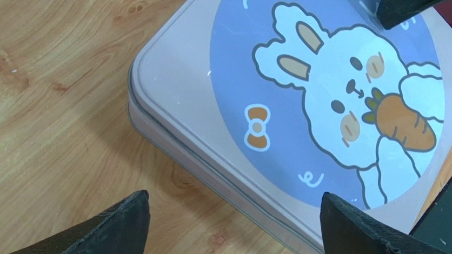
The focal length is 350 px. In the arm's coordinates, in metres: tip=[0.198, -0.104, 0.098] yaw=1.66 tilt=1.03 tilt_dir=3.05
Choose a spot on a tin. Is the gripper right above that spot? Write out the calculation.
Tin: pixel (307, 83)
Where the gripper would land: (195, 203)
Offset right in the image: about 0.051 m
Offset up in the image: about 0.070 m
Image right, in the arm's axes = (cos(yaw), sin(yaw)) = (cos(1.66), sin(1.66)) = (-0.089, 0.996)
Image up, in the arm's axes = (-sin(yaw), cos(yaw)) = (-0.996, -0.089)
Move = offset right * image right + offset up * image up = 0.051 * (-0.089, 0.996) + 0.070 * (-0.996, -0.089) = (-0.074, 0.045) m
Target = tip + move = (0.198, -0.104) + (-0.074, 0.045) = (0.124, -0.059) m
Distance to move = sqrt((-0.074)^2 + 0.045^2) = 0.087 m
Lined up (within 0.02 m)? 0.087 >= 0.02, so no
